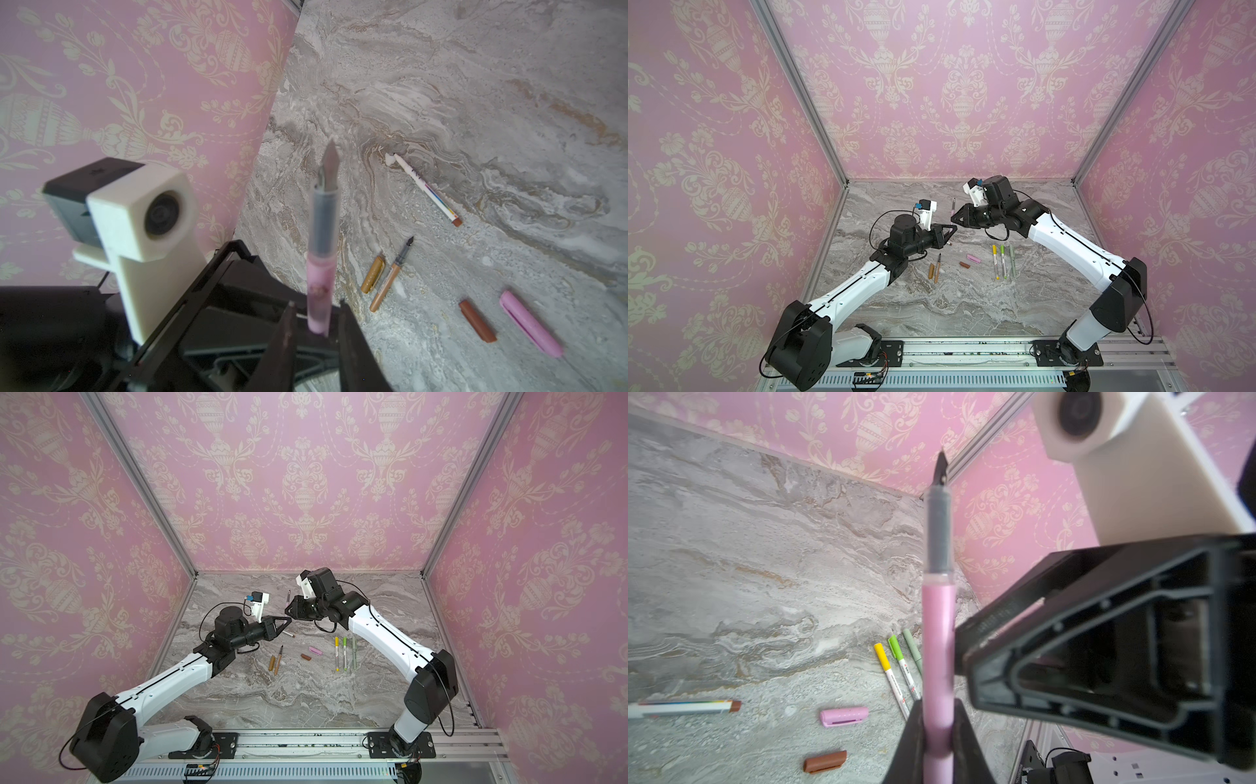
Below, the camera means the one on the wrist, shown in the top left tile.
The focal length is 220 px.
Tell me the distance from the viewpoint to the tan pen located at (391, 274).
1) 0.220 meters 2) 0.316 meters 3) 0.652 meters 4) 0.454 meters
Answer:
2
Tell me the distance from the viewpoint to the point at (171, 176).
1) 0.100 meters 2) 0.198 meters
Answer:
1
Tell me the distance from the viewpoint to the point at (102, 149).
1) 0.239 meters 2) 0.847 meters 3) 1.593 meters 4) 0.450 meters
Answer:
4
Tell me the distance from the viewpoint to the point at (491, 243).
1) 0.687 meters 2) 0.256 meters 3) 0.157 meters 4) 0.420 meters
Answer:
2
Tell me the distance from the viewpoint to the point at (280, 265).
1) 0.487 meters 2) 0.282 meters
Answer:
1
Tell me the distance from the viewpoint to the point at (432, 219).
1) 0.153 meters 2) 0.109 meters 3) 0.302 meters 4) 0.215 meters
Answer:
3
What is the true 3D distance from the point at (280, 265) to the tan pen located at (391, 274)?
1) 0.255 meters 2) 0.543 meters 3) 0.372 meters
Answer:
1
